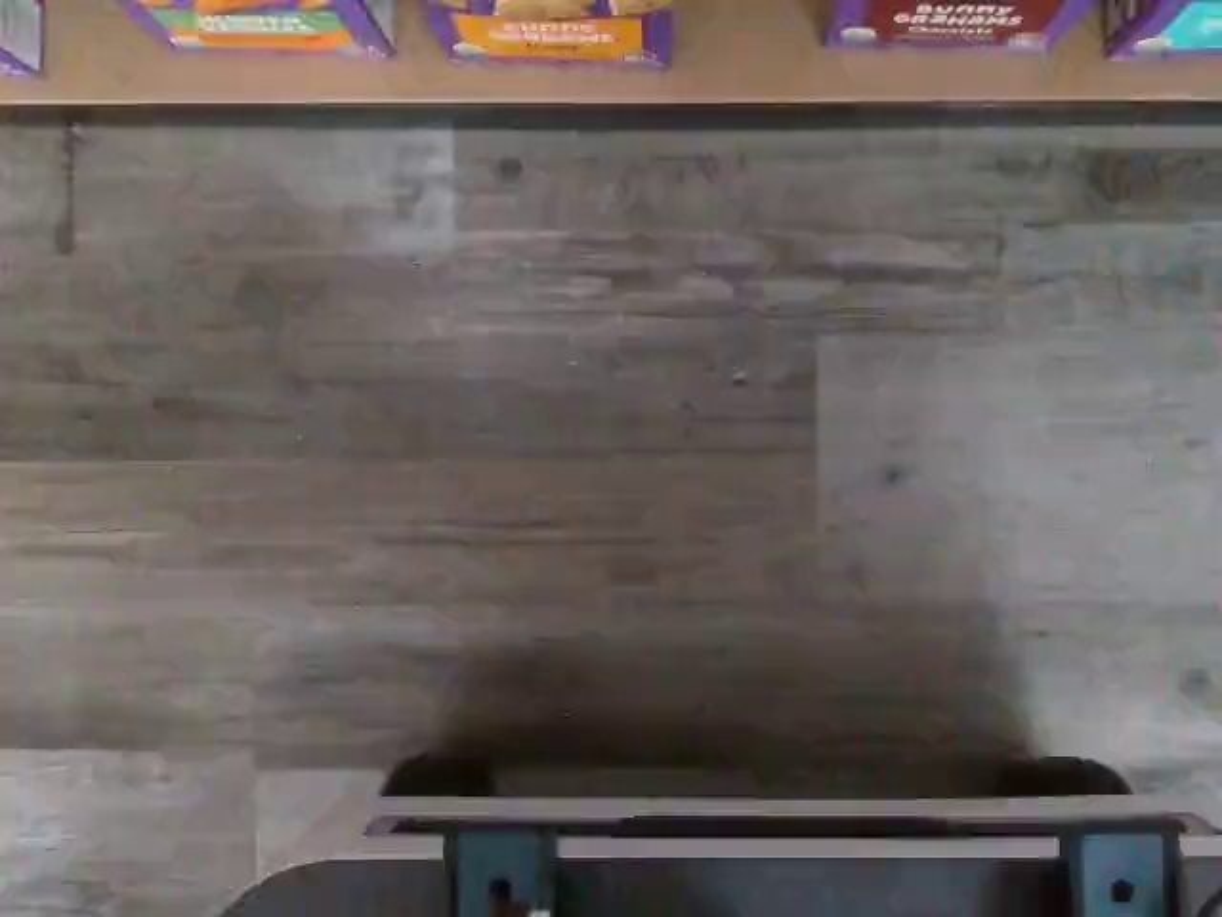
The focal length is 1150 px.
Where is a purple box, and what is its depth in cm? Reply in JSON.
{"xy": [625, 33], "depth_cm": 65.7}
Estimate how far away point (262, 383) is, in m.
0.798
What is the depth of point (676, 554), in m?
0.791
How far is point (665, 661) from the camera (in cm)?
79.2
